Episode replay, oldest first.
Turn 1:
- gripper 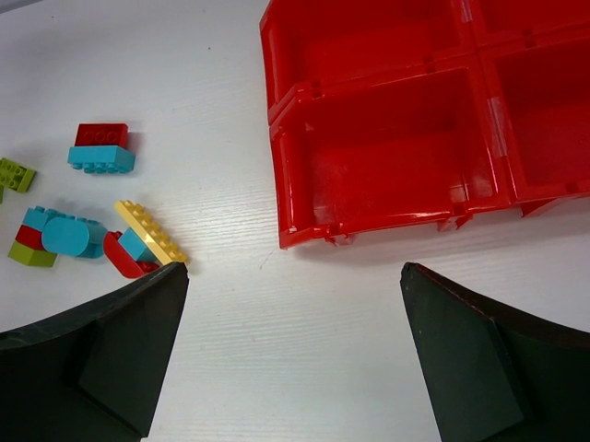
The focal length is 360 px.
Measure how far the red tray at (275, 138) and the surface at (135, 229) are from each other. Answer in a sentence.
Between the red tray at (275, 138) and the surface at (135, 229), the distance is 16.8 centimeters.

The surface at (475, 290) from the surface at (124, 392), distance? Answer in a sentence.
Measured in 3D, the distance from the surface at (475, 290) to the surface at (124, 392) is 29.4 centimeters.

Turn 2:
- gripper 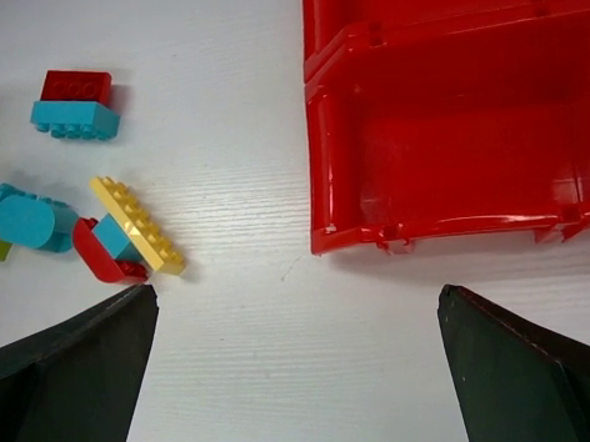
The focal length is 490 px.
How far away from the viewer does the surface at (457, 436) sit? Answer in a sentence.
In this image, the depth of the surface at (457, 436) is roughly 30.4 centimeters.

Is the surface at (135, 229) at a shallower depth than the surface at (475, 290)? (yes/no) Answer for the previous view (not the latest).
No.

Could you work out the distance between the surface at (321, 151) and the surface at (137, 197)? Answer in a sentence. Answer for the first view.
The direct distance between the surface at (321, 151) and the surface at (137, 197) works out to 21.3 centimeters.

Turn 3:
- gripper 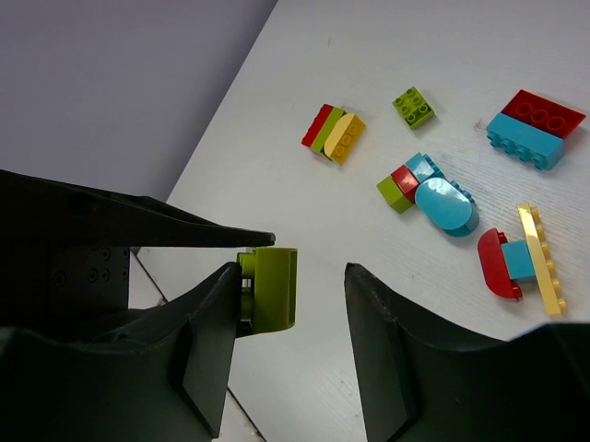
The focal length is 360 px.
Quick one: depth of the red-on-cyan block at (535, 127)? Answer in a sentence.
In camera coordinates, the red-on-cyan block at (535, 127) has a depth of 33.3 centimeters.

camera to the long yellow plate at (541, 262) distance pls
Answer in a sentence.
Seen from the camera, the long yellow plate at (541, 262) lies at a depth of 29.4 centimeters.

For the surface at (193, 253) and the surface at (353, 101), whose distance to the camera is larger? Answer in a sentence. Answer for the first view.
Between the surface at (353, 101) and the surface at (193, 253), the one that lies farther from the camera is the surface at (193, 253).

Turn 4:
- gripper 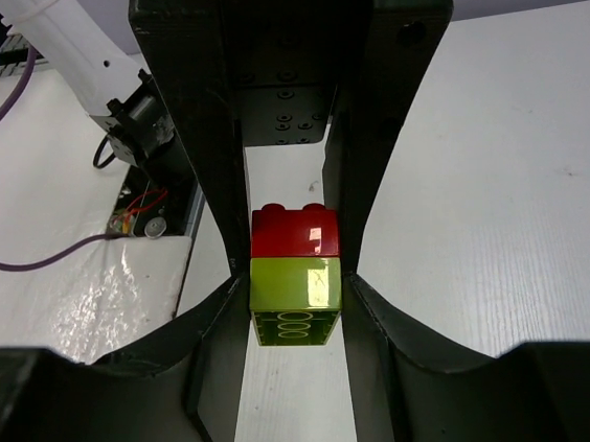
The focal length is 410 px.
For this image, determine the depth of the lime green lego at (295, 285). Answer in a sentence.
The distance from the camera to the lime green lego at (295, 285) is 14.3 centimeters.

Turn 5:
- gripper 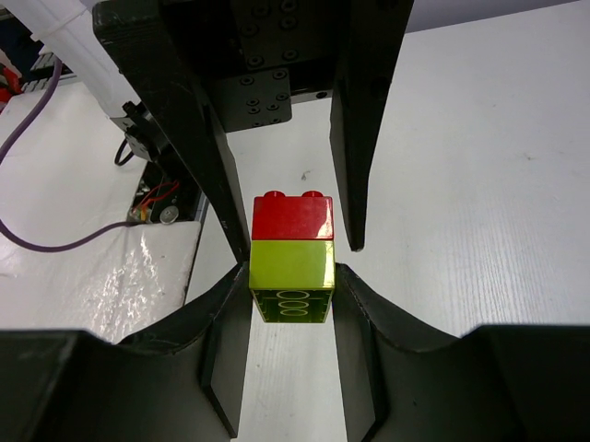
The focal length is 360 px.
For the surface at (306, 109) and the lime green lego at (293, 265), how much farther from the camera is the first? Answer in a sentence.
The camera's distance to the surface at (306, 109) is greater than its distance to the lime green lego at (293, 265) by 43.7 centimeters.

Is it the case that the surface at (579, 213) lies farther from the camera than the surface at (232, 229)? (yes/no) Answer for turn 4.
Yes.

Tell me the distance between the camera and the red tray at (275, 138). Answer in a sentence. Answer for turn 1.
In camera coordinates, the red tray at (275, 138) has a depth of 33.4 centimeters.

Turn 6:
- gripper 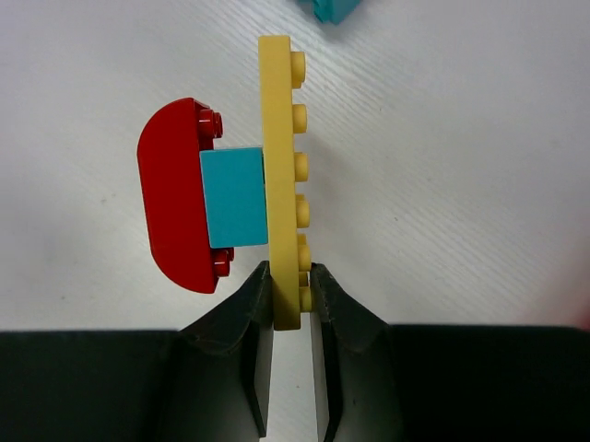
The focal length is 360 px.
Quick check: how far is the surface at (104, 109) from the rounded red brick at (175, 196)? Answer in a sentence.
Going straight from the surface at (104, 109) to the rounded red brick at (175, 196) covers 12.9 centimeters.

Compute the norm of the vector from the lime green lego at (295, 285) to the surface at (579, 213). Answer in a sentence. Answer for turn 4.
The Euclidean distance from the lime green lego at (295, 285) to the surface at (579, 213) measures 37.8 centimeters.

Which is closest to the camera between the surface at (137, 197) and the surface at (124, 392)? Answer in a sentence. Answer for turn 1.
Comparing the surface at (137, 197) and the surface at (124, 392), the smaller distance from the camera belongs to the surface at (124, 392).

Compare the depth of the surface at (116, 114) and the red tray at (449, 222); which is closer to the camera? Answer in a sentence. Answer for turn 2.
Measured from the camera, the closer of the surface at (116, 114) and the red tray at (449, 222) is the red tray at (449, 222).

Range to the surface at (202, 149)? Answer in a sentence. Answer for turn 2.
From where the picture was taken, the surface at (202, 149) is about 39.2 centimeters away.

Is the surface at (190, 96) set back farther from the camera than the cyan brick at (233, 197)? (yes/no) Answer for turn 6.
Yes.

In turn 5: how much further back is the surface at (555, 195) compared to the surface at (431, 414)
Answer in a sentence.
The distance from the camera to the surface at (555, 195) exceeds that to the surface at (431, 414) by 34.5 centimeters.

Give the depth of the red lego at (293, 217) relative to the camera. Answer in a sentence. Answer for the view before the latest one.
Looking through the camera, the red lego at (293, 217) is about 14.2 centimeters away.

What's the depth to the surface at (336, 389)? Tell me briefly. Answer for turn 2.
The surface at (336, 389) is at a depth of 32.9 centimeters.

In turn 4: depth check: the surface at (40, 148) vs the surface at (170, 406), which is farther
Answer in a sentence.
Between the surface at (40, 148) and the surface at (170, 406), the more distant from the lens is the surface at (40, 148).

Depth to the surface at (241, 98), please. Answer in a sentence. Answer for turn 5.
Measured from the camera, the surface at (241, 98) is 16.9 centimeters away.

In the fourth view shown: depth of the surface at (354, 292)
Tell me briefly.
The scene depth at the surface at (354, 292) is 12.0 centimeters.

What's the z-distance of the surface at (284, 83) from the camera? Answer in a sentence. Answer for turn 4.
Looking through the camera, the surface at (284, 83) is about 14.5 centimeters away.

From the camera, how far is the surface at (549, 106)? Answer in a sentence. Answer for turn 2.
The distance from the camera to the surface at (549, 106) is 32.2 centimeters.

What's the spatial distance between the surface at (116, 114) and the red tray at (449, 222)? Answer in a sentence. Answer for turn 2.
Measured in 3D, the distance from the surface at (116, 114) to the red tray at (449, 222) is 30.0 centimeters.

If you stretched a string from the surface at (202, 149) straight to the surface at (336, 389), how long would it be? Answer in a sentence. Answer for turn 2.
The estimated distance from the surface at (336, 389) to the surface at (202, 149) is 20.8 centimeters.

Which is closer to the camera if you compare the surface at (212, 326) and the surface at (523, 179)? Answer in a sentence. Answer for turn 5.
From the camera's viewpoint, the closer of the surface at (212, 326) and the surface at (523, 179) is the surface at (212, 326).

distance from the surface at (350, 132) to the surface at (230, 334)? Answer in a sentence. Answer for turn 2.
Measured point to point, the surface at (350, 132) and the surface at (230, 334) are 16.6 centimeters apart.

